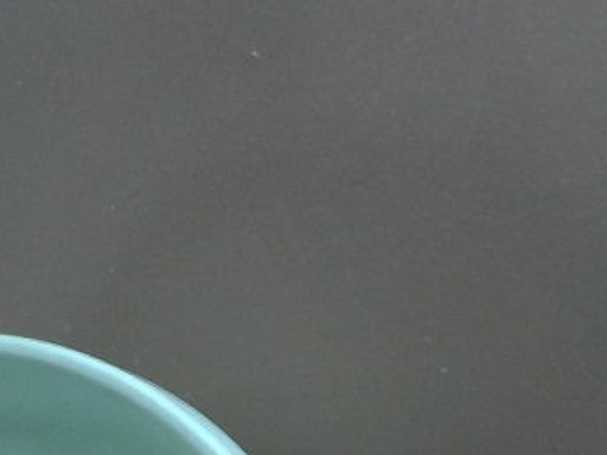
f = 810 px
**Distance from camera to the spot at (416, 445): does it exceed 10 cm? Return a boolean.**
True

**How far off is the spot at (213, 175) from whoever took this picture? Give it in cm. Roughly is fine. Tell me briefly.**
Close to 20 cm.

**what is distance of the spot at (204, 375) to the camera
Give it in cm. Roughly is fine. Tell me briefly.**
Close to 19 cm.

**what depth is the spot at (138, 321) at
Give it in cm. Roughly is fine. Answer in a sentence.**
The camera is 20 cm from the spot at (138, 321).

**Report the depth value at the spot at (63, 307). Give it in cm. Roughly is fine. Tell me briefly.**
20 cm from the camera.

**At what distance from the camera does the spot at (74, 46) appear? Give it in cm. Roughly is fine. Answer in a sentence.**
It's 21 cm away.

**Tell me the distance between the camera and the spot at (335, 100). Give it in cm. Roughly is fine. Answer in a sentence.**
That's 19 cm.

